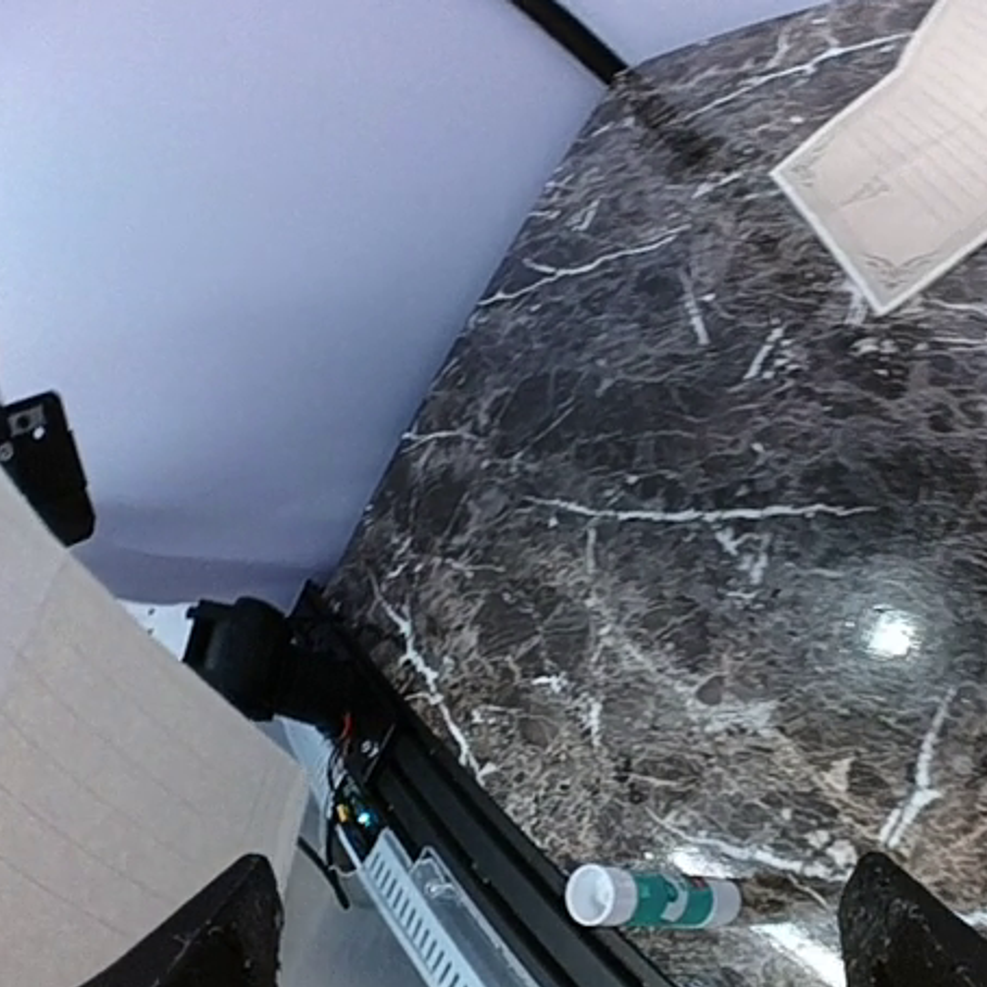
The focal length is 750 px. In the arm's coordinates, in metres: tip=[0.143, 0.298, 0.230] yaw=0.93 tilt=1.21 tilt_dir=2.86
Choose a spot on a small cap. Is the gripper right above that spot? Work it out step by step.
Small cap: pixel (601, 896)
Going straight down, the gripper lands at: (970, 910)
Gap right in the picture ≈ -0.111 m
Gap up in the picture ≈ 0.021 m
Picture right, in the arm's axes = (cos(yaw), sin(yaw)) = (cos(0.93), sin(0.93)) = (0.598, 0.802)
Picture up, in the arm's axes = (-sin(yaw), cos(yaw)) = (-0.802, 0.598)
Move = gap right * picture right + gap up * picture up = -0.111 * (0.598, 0.802) + 0.021 * (-0.802, 0.598) = (-0.083, -0.076) m
New position = tip + move = (0.143, 0.298) + (-0.083, -0.076) = (0.060, 0.222) m
Length of the move = sqrt((-0.083)^2 + (-0.076)^2) = 0.113 m
Lined up (within 0.02 m)? 0.113 >= 0.02, so no
